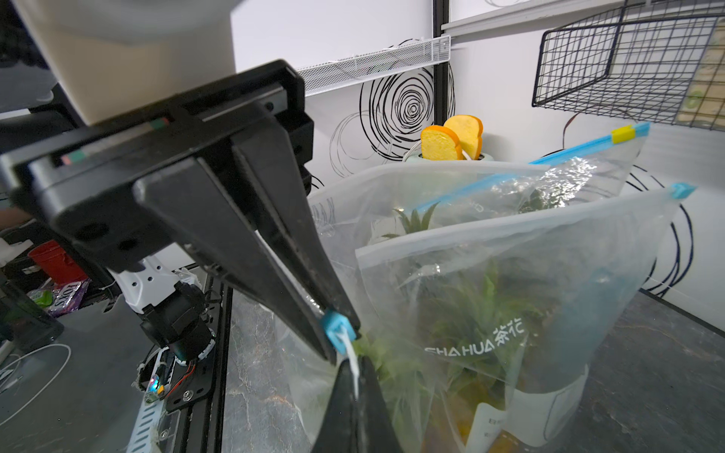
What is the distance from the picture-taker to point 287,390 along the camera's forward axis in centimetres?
40.2

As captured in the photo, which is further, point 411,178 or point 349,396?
point 411,178

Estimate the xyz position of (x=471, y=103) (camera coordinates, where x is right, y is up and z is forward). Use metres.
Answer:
(0.319, 0.313, 0.694)

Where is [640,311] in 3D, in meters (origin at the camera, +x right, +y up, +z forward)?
(0.461, -0.130, 0.408)

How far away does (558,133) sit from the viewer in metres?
0.517

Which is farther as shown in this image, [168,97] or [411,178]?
[411,178]

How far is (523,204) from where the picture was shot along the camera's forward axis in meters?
0.264

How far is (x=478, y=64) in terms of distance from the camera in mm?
636

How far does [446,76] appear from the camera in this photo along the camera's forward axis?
73.8 cm

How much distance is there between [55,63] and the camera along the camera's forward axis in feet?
0.223

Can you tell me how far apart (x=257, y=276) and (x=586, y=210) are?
0.195 meters

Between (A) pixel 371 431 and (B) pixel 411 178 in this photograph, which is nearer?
(A) pixel 371 431

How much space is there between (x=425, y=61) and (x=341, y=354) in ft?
2.492

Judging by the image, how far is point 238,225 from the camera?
0.081 m

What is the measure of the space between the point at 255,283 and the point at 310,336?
2.5cm

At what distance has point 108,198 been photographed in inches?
2.86

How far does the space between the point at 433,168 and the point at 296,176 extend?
0.620ft
